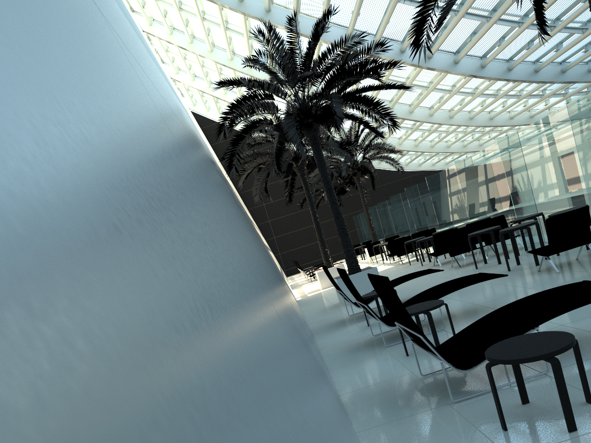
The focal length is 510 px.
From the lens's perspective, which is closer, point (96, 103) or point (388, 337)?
point (96, 103)

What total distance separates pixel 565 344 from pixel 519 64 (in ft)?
59.7

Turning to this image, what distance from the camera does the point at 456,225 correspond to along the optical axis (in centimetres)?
1753

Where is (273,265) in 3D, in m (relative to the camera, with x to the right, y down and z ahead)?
(-0.47, 0.93, 10.82)

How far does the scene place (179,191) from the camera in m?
1.74

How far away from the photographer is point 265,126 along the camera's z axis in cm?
1313

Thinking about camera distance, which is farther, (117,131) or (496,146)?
(496,146)

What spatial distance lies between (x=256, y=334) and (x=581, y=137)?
9543 mm

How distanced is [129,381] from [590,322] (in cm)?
558

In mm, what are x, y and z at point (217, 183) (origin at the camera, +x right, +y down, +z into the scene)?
(-865, -403, 5805)

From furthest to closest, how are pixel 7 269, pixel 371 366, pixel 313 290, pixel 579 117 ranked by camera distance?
pixel 313 290, pixel 579 117, pixel 371 366, pixel 7 269

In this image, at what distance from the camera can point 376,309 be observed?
9930 millimetres

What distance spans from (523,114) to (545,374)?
23755 mm

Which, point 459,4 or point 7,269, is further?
point 459,4

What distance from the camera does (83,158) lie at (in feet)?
2.56

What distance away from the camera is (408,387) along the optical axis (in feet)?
15.3

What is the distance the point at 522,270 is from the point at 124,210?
9.50 meters

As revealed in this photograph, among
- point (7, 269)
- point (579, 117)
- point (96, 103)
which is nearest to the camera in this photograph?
point (7, 269)

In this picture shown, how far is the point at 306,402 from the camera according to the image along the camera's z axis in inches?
69.1

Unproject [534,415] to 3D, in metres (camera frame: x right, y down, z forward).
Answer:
(1.64, 1.31, 3.31)

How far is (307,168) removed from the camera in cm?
1928

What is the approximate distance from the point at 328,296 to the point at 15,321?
1504cm

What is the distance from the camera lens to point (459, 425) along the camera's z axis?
11.5 feet
